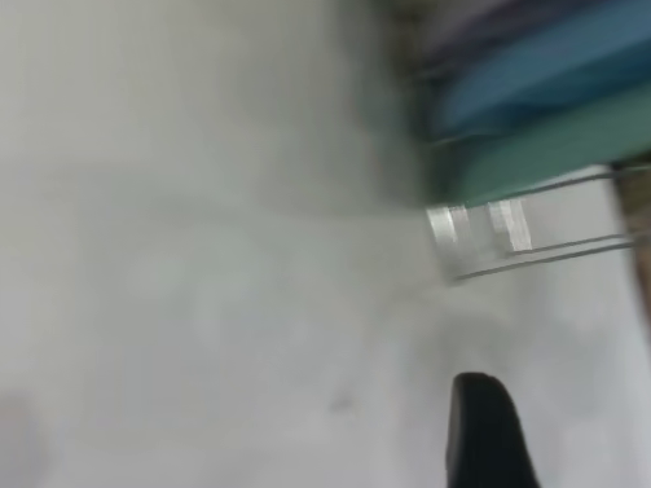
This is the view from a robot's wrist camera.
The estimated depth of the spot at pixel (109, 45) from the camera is 25 cm.
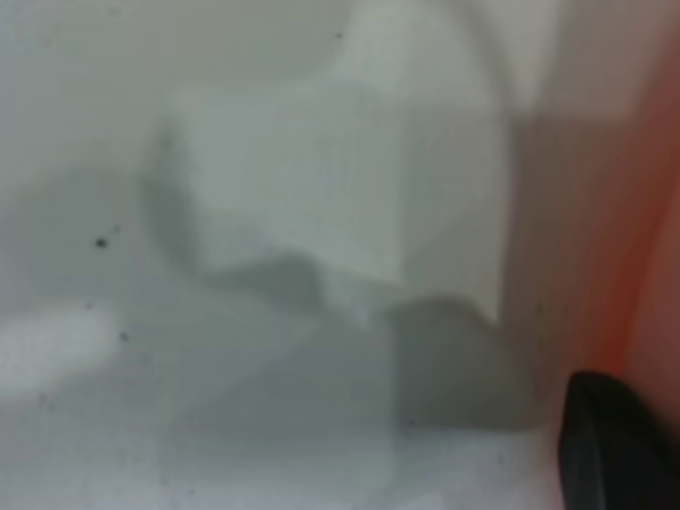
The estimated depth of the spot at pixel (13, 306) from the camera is 8 cm.
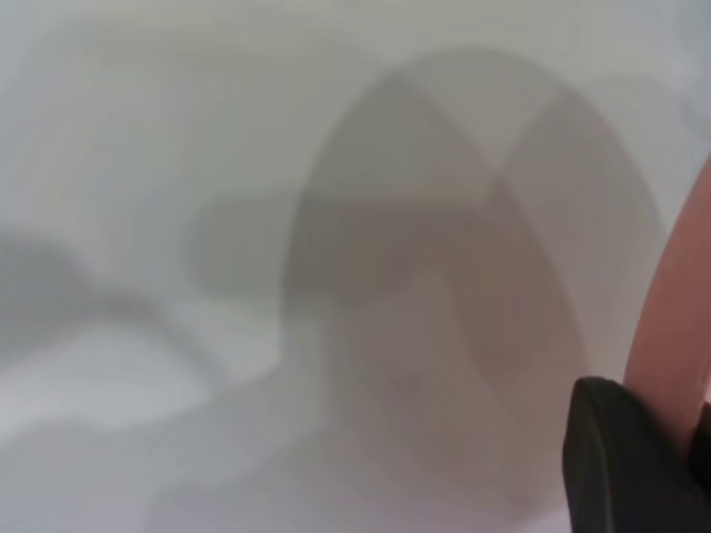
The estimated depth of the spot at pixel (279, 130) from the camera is 17 cm.
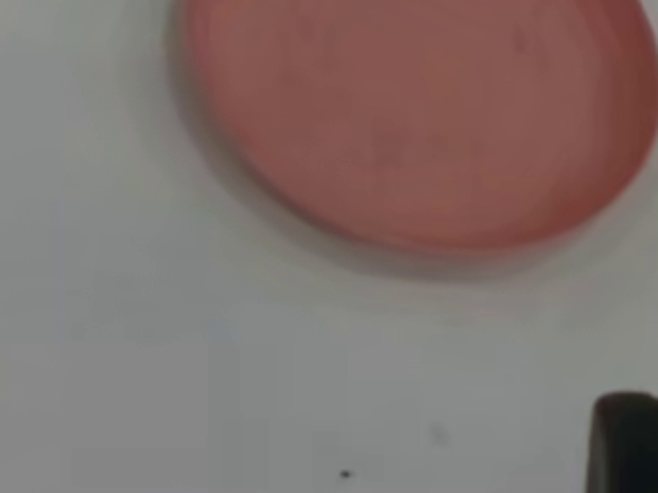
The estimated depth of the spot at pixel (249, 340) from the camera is 48 cm.
